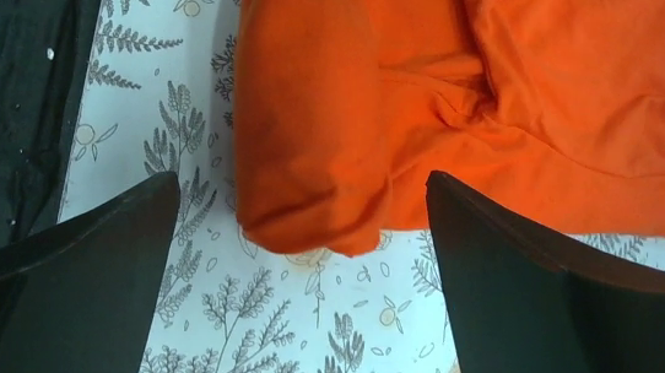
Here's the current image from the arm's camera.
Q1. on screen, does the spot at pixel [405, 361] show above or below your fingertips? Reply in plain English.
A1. The spot at pixel [405, 361] appears below the fingertips in the image.

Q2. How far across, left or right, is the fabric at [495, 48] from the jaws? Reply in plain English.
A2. Probably 108 millimetres to the right.

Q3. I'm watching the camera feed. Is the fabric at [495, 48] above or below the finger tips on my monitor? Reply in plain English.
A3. In the photo, the fabric at [495, 48] is above the finger tips.

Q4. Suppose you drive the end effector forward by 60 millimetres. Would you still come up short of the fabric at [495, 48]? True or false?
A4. true

